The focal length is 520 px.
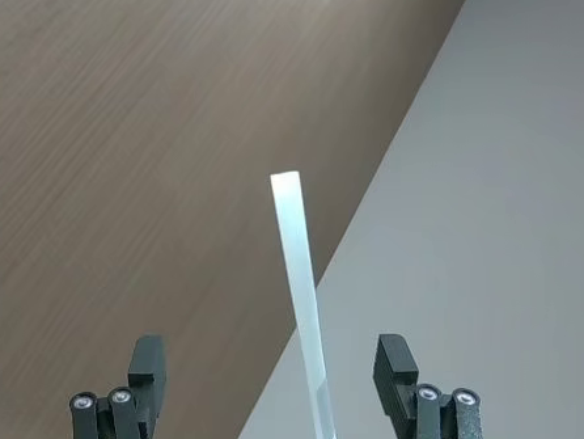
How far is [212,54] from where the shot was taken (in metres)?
0.476

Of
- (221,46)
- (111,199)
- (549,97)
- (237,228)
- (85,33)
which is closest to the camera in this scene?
(85,33)

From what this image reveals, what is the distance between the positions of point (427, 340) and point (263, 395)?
0.271 meters

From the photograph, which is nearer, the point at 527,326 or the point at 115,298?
the point at 115,298

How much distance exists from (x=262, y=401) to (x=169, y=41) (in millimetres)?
573

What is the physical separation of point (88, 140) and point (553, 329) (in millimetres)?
579

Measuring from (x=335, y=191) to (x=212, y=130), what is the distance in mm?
347

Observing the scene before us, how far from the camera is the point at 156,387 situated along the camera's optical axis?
0.165 metres

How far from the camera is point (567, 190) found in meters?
0.705

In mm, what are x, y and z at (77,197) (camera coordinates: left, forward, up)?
(166, 388, 17)

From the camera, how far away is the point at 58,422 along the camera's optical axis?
43.6 cm

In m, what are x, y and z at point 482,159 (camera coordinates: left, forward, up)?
(-0.277, 0.780, 0.087)

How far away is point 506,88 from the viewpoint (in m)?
0.806

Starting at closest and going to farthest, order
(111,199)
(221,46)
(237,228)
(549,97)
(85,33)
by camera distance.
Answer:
(85,33) < (111,199) < (221,46) < (237,228) < (549,97)

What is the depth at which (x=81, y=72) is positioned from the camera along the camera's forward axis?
14.16 inches

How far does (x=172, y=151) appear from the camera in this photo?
46.8 centimetres

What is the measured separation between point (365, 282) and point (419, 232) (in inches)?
4.26

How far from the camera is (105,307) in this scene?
1.475 feet

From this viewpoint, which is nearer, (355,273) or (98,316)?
(98,316)

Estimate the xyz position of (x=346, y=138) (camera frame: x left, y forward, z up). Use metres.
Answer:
(-0.081, 0.794, 0.122)

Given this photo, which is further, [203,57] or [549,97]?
[549,97]

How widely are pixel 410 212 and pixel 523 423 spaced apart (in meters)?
0.324

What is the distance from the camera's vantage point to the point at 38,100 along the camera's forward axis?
1.100 ft
